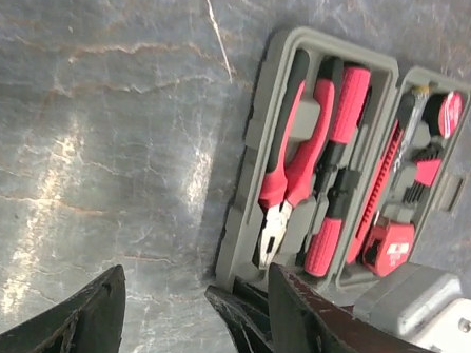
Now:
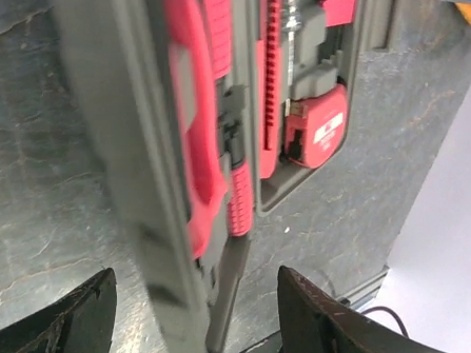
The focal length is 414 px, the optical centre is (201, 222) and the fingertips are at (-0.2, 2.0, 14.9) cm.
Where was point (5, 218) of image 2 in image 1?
[124, 206]
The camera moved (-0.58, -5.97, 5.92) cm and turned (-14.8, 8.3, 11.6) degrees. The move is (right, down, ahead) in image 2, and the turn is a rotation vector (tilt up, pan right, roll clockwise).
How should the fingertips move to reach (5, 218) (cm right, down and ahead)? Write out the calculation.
Match in image 1: (124, 206)
Lens distortion: small
With the camera's turn undone = (124, 206) rotated by (14.8, -8.3, -11.6) degrees = (42, 117)
Parallax in y = 117 - 218 = -101 px
Pixels from centre = 117 - 222 = -105 px
Depth = (focal length * move down - pixels from centre * move ahead) / parallax = (414 * (-5.97) - (-105) * 5.92) / (-101) = (-2471.58 - (-621.6)) / (-101) = -1849.98 / (-101) = 18.3 cm
Right of the camera = (x - centre x) * depth / focal length = (5 - 201) * 18.3 / 414 = -8.7 cm
Down from the camera = (y - centre y) * depth / focal length = (218 - 222) * 18.3 / 414 = -0.2 cm
From the fingertips = (right, down, depth) - fingertips = (-8.7, -0.2, 18.3) - (-0.2, 2.0, 14.9) = (-8.5, -2.2, 3.4) cm
Between the fingers? no
